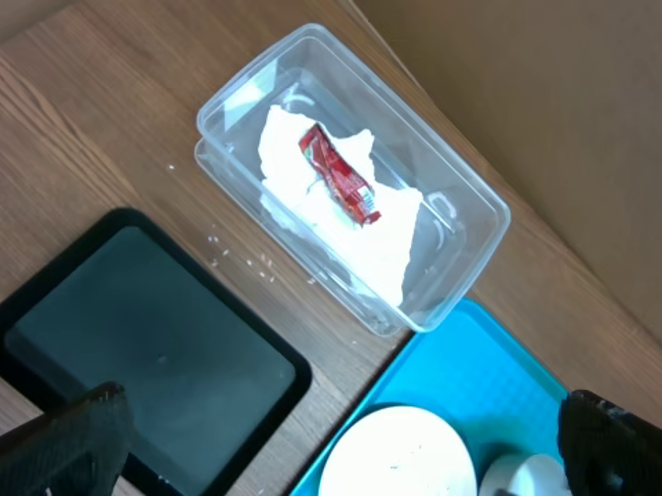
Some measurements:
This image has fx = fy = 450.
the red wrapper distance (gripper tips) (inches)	17.6
